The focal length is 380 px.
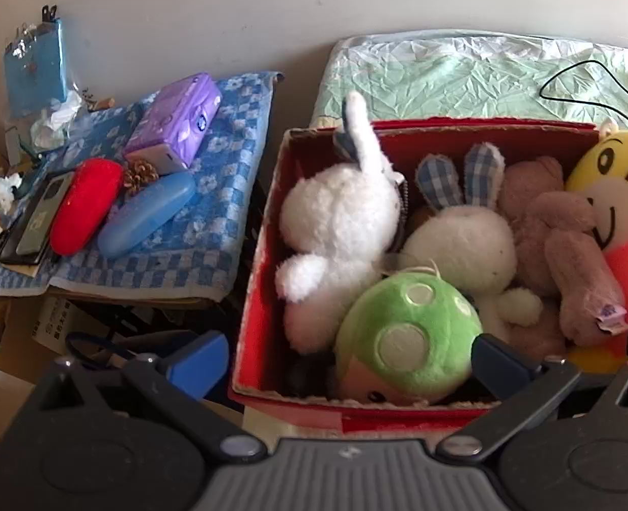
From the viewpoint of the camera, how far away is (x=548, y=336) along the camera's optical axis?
186mm

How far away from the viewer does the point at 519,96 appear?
41.5 centimetres

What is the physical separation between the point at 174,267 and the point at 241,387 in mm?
266

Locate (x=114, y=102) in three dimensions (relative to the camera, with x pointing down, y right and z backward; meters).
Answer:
(-0.333, -0.456, -0.709)

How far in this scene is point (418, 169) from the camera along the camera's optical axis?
0.858 ft

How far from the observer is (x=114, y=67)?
65.5cm

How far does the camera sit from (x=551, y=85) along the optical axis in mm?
414

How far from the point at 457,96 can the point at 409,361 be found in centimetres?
39.6

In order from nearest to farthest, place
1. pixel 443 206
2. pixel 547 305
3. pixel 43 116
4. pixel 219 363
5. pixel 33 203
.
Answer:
pixel 219 363
pixel 547 305
pixel 443 206
pixel 33 203
pixel 43 116

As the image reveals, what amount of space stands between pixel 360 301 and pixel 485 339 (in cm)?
8.4

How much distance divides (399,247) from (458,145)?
0.085 meters

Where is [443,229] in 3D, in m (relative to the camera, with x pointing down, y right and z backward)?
(-0.015, 0.077, -0.215)

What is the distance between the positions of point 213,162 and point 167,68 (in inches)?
13.94

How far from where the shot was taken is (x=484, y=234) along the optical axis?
0.205 metres

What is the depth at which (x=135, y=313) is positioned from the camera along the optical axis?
95.9 centimetres

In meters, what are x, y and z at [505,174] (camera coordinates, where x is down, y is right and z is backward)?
(-0.058, 0.135, -0.239)

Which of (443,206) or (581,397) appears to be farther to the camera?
(443,206)

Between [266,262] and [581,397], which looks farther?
[266,262]

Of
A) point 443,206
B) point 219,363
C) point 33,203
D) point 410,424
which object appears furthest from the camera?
point 33,203

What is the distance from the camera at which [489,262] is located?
200mm

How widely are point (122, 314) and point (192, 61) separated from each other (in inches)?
26.54

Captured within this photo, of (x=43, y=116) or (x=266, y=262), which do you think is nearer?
(x=266, y=262)

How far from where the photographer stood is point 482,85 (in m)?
0.439
